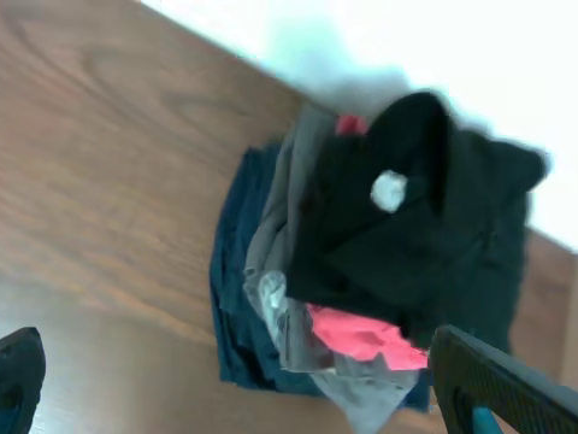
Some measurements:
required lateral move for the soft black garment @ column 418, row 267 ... right
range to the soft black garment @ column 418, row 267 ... 319 millimeters
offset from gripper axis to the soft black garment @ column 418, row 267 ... right by 150 millimeters, then down by 100 millimeters
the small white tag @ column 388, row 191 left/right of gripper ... right
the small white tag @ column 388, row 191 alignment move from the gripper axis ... right by 133 millimeters, then down by 50 millimeters
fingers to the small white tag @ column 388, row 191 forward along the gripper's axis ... 246 millimeters
